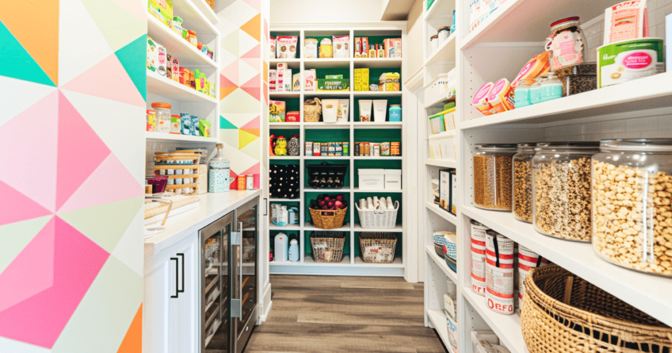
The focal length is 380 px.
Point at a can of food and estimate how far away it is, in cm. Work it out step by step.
Pixel: (629, 60)
Edge pixels: (597, 70), (663, 51)
Span in pixels = √((663 - 597)² + (70 - 51)²) = 69 px
Real span ≈ 13.4 cm
Distance from the camera = focal length × real span / span in pixels = 380 × 13.4 / 69 = 73.8 cm
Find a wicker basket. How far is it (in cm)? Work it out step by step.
Pixel: (378, 217)
Edge pixels: (359, 218), (396, 216)
Span in pixels = √((396 - 359)² + (218 - 216)²) = 37 px
Real span ≈ 31.0 cm
Distance from the camera = focal length × real span / span in pixels = 380 × 31.0 / 37 = 318.4 cm
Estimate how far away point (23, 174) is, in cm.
58.2
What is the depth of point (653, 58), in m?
0.719
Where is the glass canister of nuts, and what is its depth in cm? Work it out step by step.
Pixel: (563, 189)
Edge pixels: (562, 237), (563, 143)
Span in pixels = √((563 - 562)² + (237 - 143)²) = 94 px
Real span ≈ 24.1 cm
Distance from the camera = focal length × real span / span in pixels = 380 × 24.1 / 94 = 97.4 cm
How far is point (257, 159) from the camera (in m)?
2.440
